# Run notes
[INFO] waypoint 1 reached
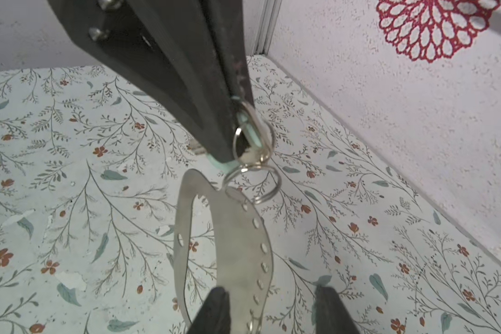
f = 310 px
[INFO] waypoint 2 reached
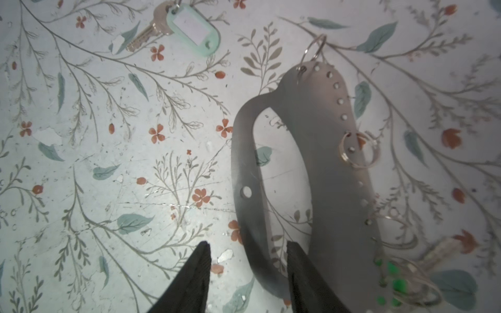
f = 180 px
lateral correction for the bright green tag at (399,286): right
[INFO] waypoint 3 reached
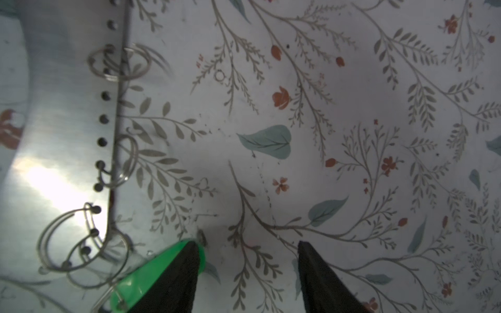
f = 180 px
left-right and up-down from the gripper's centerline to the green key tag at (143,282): left 0.05 m; down 0.01 m
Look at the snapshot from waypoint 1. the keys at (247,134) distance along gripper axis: 0.04 m
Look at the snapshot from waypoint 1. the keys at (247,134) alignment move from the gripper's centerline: left 0.01 m; up 0.04 m
